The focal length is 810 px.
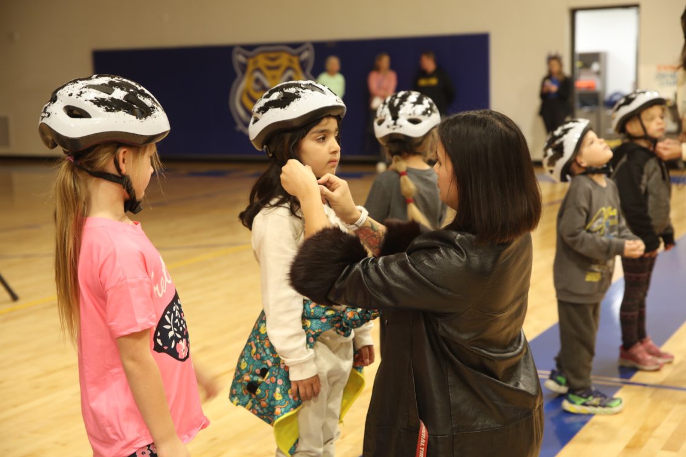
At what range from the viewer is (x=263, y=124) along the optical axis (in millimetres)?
2441

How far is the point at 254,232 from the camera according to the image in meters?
2.44

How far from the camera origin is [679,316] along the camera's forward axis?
5380 mm

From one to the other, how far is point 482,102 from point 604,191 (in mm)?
10982

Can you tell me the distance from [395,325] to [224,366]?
2885mm

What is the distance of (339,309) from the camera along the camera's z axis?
7.83ft

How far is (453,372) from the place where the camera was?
1826 mm

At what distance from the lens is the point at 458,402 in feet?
5.95

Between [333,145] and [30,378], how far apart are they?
2906mm

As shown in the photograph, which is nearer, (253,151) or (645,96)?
(645,96)

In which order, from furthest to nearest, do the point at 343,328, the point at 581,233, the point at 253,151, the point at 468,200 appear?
the point at 253,151 → the point at 581,233 → the point at 343,328 → the point at 468,200

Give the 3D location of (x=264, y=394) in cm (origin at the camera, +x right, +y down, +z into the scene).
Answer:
(-24, 51, 246)

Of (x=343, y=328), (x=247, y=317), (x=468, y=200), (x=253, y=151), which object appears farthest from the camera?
(x=253, y=151)

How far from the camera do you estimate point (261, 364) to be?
8.14ft

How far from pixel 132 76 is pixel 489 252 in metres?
17.1

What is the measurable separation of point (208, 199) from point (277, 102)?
9482 mm

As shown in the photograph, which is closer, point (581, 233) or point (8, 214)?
point (581, 233)

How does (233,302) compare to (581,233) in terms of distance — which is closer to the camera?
(581,233)

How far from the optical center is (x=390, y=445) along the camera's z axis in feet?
6.10

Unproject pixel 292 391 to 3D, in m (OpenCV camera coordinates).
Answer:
(-0.15, 0.49, 2.42)

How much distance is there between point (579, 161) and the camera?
12.6 feet

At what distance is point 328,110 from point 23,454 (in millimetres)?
2250

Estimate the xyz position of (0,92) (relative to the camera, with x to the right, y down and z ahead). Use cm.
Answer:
(-802, -318, 1894)
